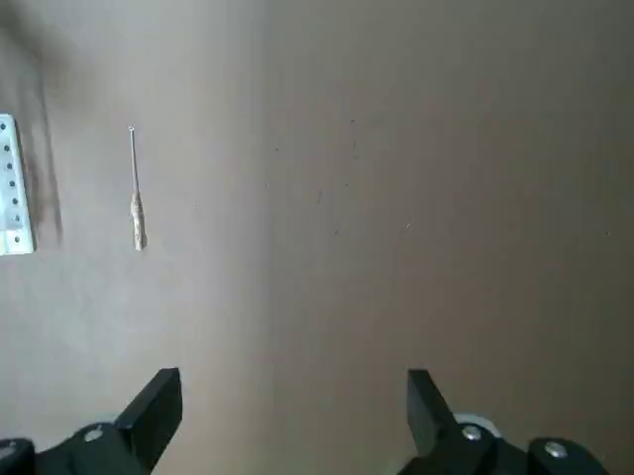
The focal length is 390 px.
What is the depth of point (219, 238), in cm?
61.2
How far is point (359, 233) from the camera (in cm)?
60.4
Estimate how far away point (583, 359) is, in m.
0.620
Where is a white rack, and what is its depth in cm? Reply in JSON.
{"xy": [16, 237], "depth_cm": 59.5}
